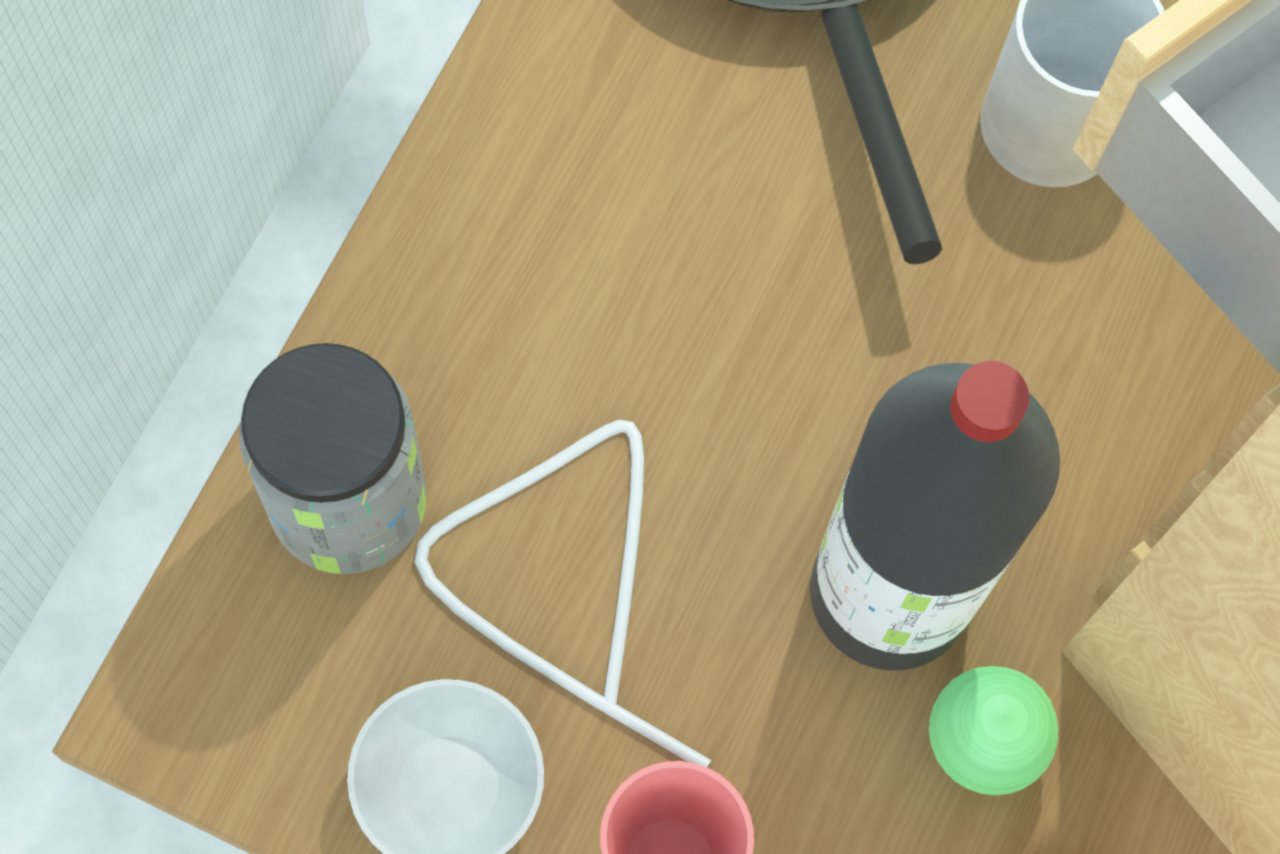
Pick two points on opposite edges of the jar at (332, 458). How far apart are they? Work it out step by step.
Real size ≈ 8.3 cm
Edge pixels: (257, 491), (413, 424)
Size in pixels = √((413 - 257)² + (491 - 424)²) = 170 px
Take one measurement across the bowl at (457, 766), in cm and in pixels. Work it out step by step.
Real size ≈ 9.8 cm
Edge pixels: (349, 766), (542, 766)
Size in pixels = 542 - 349 = 193 px
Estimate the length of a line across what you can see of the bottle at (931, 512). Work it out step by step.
Real size ≈ 8.8 cm
Edge pixels: (853, 460), (1008, 564)
Size in pixels = √((1008 - 853)² + (564 - 460)²) = 187 px
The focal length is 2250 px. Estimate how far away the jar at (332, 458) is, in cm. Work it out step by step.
Distance = focal length · real size / size in pixels = 2250 · 8.3 / 170 = 109.9 cm
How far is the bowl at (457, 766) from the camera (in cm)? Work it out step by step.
Distance = focal length · real size / size in pixels = 2250 · 9.8 / 193 = 114.2 cm
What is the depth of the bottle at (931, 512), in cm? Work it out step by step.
Distance = focal length · real size / size in pixels = 2250 · 8.8 / 187 = 105.9 cm
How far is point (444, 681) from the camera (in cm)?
116.1
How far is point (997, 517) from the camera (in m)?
0.97
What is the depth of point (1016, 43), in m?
1.21
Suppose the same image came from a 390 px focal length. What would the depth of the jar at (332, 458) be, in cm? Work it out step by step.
Distance = focal length · real size / size in pixels = 390 · 8.3 / 170 = 19.0 cm
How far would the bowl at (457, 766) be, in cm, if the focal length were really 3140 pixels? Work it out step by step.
Distance = focal length · real size / size in pixels = 3140 · 9.8 / 193 = 159.4 cm
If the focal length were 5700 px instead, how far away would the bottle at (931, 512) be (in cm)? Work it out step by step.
Distance = focal length · real size / size in pixels = 5700 · 8.8 / 187 = 268.2 cm
